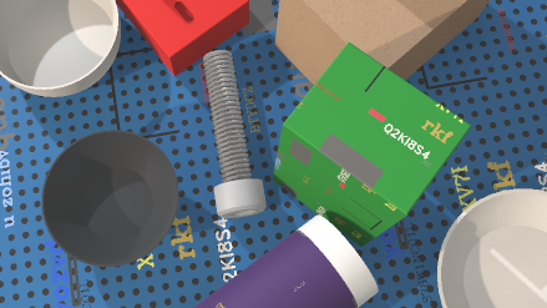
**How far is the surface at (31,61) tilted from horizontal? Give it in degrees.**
0 deg

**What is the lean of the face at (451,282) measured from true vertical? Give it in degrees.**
50 deg

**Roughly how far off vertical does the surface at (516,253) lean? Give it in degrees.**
90 deg

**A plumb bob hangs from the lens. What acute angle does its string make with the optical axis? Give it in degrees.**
14 deg

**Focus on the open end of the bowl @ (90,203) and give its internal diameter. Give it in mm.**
82 mm

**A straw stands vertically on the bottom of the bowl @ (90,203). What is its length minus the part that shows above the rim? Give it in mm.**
23 mm

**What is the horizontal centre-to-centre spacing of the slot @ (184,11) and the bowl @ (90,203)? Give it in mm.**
129 mm

